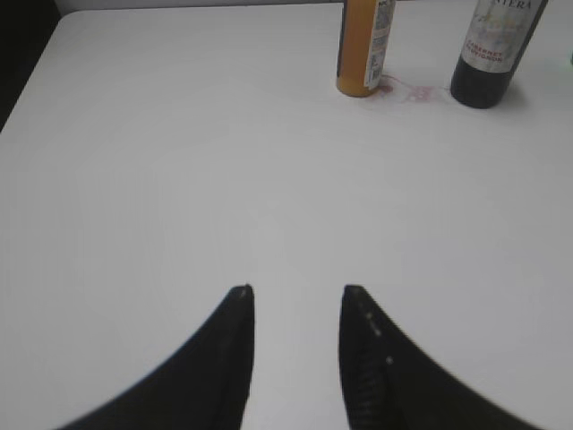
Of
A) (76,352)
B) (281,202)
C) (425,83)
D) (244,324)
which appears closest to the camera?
(244,324)

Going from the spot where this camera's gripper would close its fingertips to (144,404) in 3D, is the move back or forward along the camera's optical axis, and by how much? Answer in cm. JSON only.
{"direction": "back", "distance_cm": 5.3}

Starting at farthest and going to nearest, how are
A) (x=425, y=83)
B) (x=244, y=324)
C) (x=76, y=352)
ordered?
(x=425, y=83) → (x=76, y=352) → (x=244, y=324)

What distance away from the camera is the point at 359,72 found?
1.574 feet

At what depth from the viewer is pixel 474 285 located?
0.349m

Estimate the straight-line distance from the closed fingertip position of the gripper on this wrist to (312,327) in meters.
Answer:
0.215

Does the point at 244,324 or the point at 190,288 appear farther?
the point at 190,288

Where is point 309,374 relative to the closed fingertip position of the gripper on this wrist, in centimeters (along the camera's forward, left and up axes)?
(18.5, -1.1, -8.7)

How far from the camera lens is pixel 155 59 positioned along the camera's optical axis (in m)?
0.550

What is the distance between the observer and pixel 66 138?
455 mm

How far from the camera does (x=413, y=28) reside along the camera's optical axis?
23.64 inches

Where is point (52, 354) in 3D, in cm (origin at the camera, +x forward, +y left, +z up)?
(31.2, 16.7, -10.8)

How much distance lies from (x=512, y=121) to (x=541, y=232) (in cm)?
15.0

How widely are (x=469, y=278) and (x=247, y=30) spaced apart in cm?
42.9

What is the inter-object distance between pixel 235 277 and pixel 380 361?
11.01 inches

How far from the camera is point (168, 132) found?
0.464m

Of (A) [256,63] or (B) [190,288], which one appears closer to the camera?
(B) [190,288]

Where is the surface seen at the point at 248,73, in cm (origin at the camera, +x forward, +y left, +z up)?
(53.3, 5.0, 15.4)

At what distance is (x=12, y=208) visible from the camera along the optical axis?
396 mm

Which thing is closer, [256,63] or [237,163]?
[237,163]

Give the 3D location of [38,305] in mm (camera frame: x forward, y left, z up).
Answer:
(336, 190, -79)

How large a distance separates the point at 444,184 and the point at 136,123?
0.322m

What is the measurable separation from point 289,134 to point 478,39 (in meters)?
0.210

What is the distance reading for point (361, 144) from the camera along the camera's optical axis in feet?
1.489

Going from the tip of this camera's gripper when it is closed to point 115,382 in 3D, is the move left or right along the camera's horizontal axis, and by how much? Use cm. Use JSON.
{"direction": "left", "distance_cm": 12.1}

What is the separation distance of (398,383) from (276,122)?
0.420m

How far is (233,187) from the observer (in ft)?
1.358
